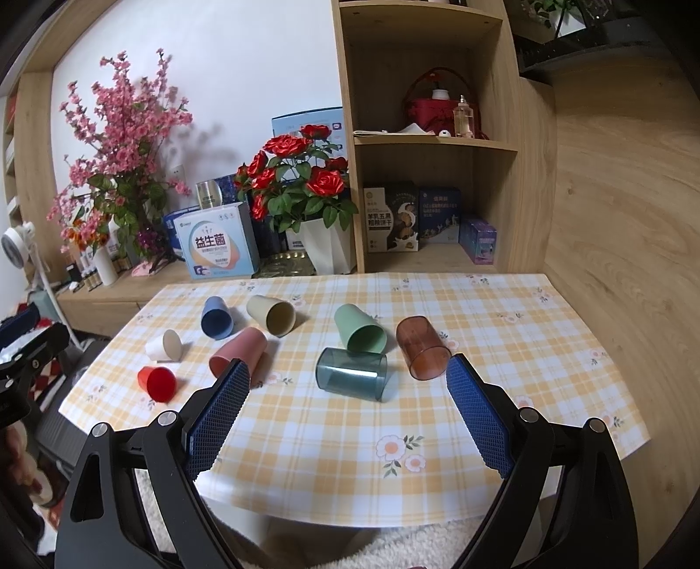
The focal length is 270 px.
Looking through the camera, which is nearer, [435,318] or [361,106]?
[435,318]

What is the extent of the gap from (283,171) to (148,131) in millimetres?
629

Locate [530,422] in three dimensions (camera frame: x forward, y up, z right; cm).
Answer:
(6.3, -4.1, 5.8)

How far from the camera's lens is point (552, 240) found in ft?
1.869

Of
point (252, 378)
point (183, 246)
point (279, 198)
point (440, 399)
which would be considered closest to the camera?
point (440, 399)

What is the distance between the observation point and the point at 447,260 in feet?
2.652

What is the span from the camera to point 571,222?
0.473 meters

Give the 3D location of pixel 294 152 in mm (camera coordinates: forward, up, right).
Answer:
(510, 291, -108)

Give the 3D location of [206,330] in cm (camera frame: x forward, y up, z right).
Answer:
(51.5, -8.4, -29.3)

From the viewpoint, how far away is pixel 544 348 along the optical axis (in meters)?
0.406

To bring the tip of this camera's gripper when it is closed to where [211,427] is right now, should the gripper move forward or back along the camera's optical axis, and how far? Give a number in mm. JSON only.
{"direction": "back", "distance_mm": 55}

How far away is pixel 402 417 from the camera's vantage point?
0.342m

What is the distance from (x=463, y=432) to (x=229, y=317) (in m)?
0.495

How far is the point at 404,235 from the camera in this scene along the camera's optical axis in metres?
0.862

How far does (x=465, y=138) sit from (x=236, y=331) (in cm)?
67.6

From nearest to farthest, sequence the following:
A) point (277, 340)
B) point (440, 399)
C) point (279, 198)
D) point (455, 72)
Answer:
point (440, 399) → point (277, 340) → point (279, 198) → point (455, 72)

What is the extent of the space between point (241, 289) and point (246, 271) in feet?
0.515

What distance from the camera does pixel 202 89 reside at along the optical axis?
0.770 metres

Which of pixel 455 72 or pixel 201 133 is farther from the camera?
pixel 201 133

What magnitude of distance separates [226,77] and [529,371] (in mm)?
1312

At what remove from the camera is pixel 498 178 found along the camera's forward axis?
641mm

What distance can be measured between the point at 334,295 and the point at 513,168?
568mm

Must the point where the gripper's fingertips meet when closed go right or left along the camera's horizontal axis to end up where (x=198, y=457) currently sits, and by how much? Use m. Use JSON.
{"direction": "left", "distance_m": 0.047}

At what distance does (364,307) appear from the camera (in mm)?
590

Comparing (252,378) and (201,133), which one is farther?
(201,133)

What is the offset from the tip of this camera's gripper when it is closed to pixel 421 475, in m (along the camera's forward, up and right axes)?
(0.133, -0.186, 0.090)

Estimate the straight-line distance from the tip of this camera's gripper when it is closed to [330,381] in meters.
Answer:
0.254
